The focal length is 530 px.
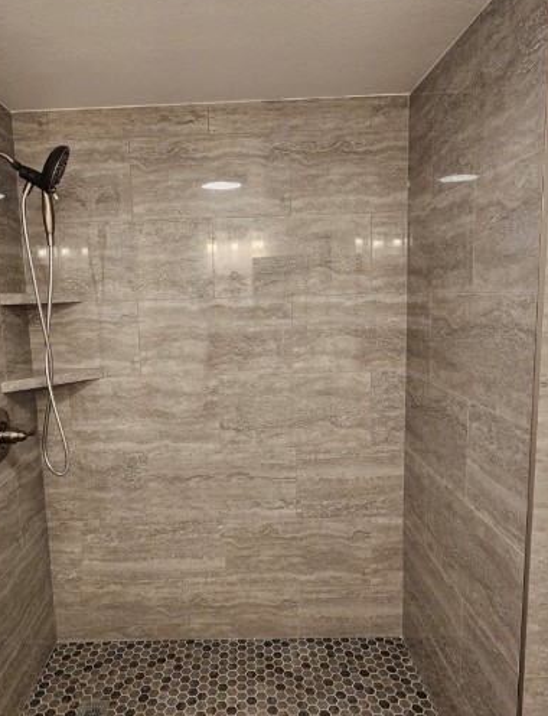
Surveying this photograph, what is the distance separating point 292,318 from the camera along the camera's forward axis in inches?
85.1

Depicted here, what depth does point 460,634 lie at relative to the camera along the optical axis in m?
1.68

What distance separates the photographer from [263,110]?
210 cm

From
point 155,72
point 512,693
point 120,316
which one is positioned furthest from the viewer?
point 120,316

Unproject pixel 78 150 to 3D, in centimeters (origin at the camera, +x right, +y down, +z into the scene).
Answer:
(-76, -80, 206)

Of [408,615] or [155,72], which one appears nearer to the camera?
[155,72]

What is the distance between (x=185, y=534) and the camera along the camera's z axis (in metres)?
2.21

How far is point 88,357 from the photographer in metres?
2.12

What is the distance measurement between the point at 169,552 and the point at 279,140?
1.73 m

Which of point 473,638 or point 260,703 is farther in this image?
point 260,703

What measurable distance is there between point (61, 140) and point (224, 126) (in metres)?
0.63

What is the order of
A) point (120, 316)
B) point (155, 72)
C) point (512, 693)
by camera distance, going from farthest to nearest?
point (120, 316)
point (155, 72)
point (512, 693)

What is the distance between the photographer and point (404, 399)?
7.29 ft

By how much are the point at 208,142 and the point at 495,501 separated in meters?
1.60

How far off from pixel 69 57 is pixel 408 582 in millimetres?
2256

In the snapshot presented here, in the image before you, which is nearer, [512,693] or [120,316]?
[512,693]

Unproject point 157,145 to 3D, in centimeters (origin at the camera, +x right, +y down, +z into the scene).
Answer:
(-45, -81, 208)

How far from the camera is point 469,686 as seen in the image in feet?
5.33

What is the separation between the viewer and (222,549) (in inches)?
87.7

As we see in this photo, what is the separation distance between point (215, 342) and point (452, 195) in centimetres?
98

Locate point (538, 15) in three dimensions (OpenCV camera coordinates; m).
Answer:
(0.58, -0.76, 1.31)

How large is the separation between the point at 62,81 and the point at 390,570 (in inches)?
88.6

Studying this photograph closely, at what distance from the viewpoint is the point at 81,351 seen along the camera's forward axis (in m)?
2.12
